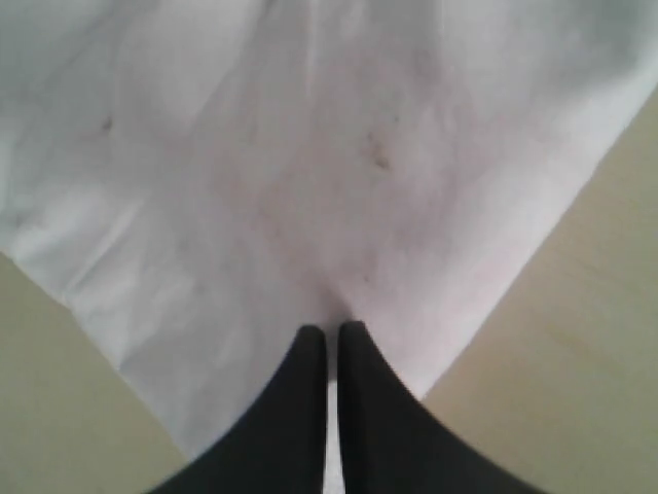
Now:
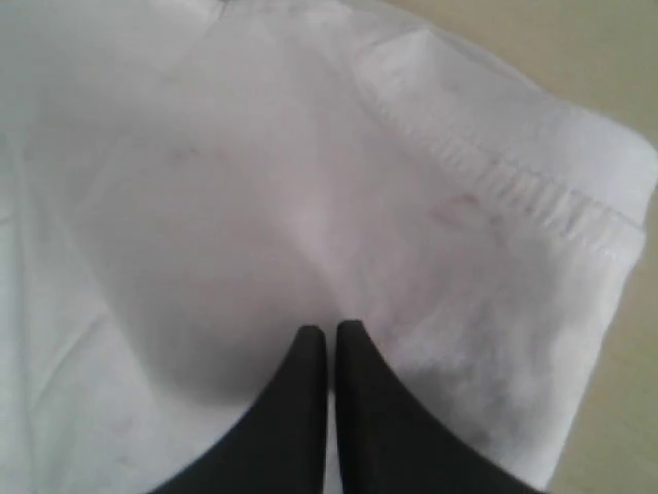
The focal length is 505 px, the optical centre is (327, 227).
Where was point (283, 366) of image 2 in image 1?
on the gripper
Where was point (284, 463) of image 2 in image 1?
on the gripper
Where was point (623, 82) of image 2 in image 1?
out of view
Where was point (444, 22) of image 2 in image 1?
out of view
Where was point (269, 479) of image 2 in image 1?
on the gripper
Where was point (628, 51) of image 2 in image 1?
out of view
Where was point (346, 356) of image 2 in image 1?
on the gripper
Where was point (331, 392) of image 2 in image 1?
on the gripper
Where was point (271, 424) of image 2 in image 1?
on the gripper
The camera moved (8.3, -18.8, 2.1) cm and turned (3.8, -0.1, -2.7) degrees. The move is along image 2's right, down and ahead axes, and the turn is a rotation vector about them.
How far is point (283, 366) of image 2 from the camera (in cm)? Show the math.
Match in image 1: it moves with the camera, so can't triangulate
Estimated depth ≈ 9.5 cm
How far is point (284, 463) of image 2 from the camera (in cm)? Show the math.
Match in image 1: it moves with the camera, so can't triangulate
Estimated depth ≈ 6.6 cm
